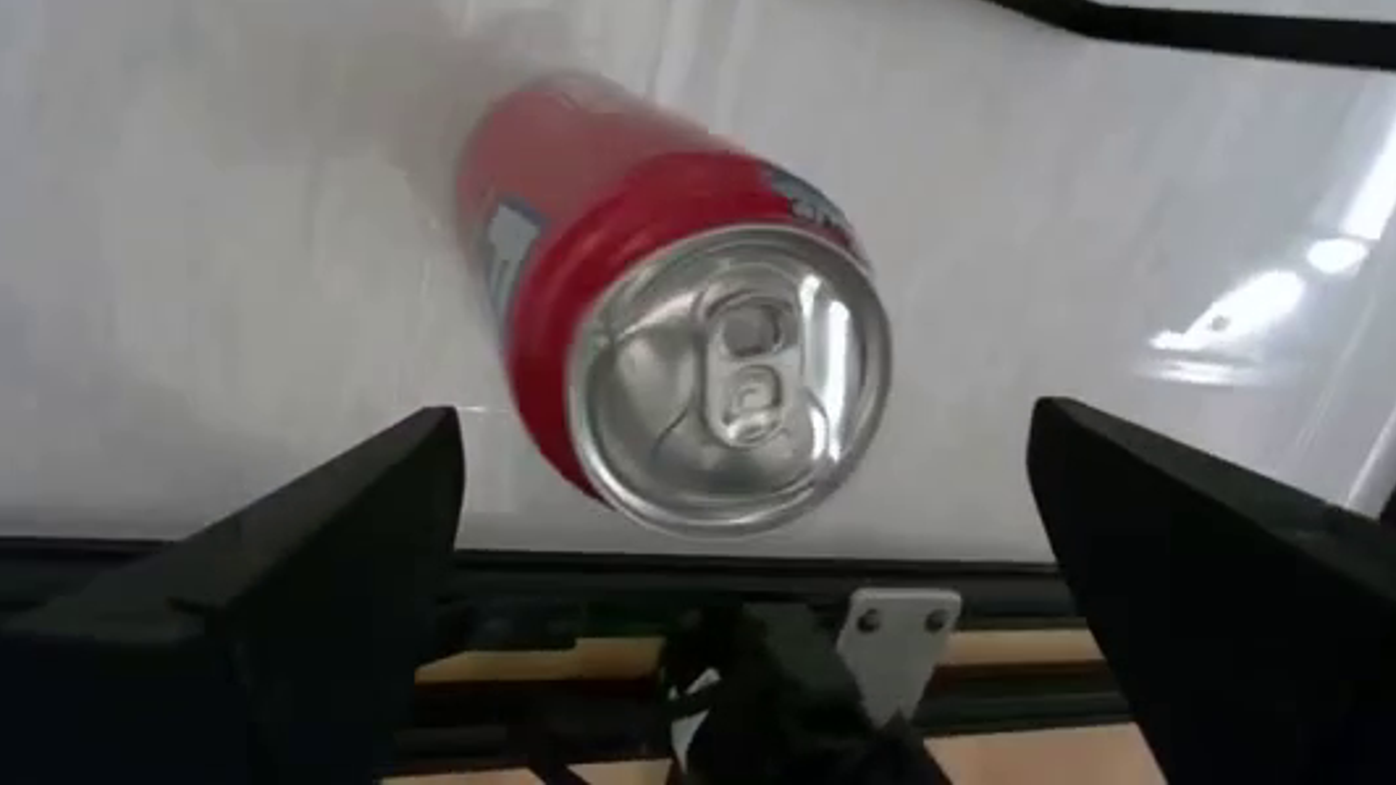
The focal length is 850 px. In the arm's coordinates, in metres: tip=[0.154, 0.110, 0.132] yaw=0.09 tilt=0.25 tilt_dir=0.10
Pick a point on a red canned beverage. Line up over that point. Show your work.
Red canned beverage: pixel (670, 261)
Where the gripper would land: (701, 395)
Error right in the image ≈ -0.004 m
Error up in the image ≈ 0.020 m
Image right, in the arm's axes = (cos(yaw), sin(yaw)) = (cos(0.09), sin(0.09)) = (0.996, 0.090)
Image up, in the arm's axes = (-sin(yaw), cos(yaw)) = (-0.090, 0.996)
Move = error right × image right + error up × image up = -0.004 × (0.996, 0.090) + 0.020 × (-0.090, 0.996) = (-0.006, 0.020) m
Target = tip + move = (0.154, 0.110) + (-0.006, 0.020) = (0.148, 0.130) m
Length of the move = √((-0.006)² + 0.020²) = 0.021 m
Lined up before the move (within 0.02 m)? 0.021 ≥ 0.02, so no
